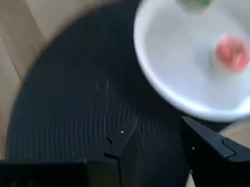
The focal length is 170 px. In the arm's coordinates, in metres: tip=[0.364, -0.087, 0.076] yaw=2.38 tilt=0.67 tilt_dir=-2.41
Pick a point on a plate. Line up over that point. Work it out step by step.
Plate: pixel (205, 88)
Where the gripper would land: (149, 133)
Error right in the picture ≈ 0.064 m
Error up in the picture ≈ 0.050 m
Picture right, in the arm's axes = (cos(yaw), sin(yaw)) = (cos(2.38), sin(2.38)) = (-0.724, 0.690)
Picture up, in the arm's axes = (-sin(yaw), cos(yaw)) = (-0.690, -0.724)
Move = error right * picture right + error up * picture up = 0.064 * (-0.724, 0.690) + 0.050 * (-0.690, -0.724) = (-0.081, 0.008) m
New position = tip + move = (0.364, -0.087) + (-0.081, 0.008) = (0.283, -0.079) m
Distance to move = sqrt((-0.081)^2 + 0.008^2) = 0.081 m
Lined up before the move (within 0.02 m)? 0.081 >= 0.02, so no
